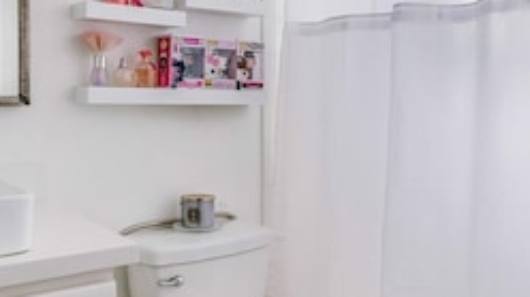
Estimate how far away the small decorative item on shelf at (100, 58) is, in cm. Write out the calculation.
Endpoints: (100, 30), (100, 86)
Real size ~ 16.2 cm
Size in the image = 86 - 30 = 56 px
Focal length ~ 580 px
Distance = focal length * real size / size in the image = 580 * 16.2 / 56 = 167.8 cm
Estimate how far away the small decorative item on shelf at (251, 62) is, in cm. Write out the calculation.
Endpoints: (249, 41), (249, 89)
Real size ~ 16.2 cm
Size in the image = 89 - 41 = 48 px
Distance = focal length * real size / size in the image = 580 * 16.2 / 48 = 195.8 cm
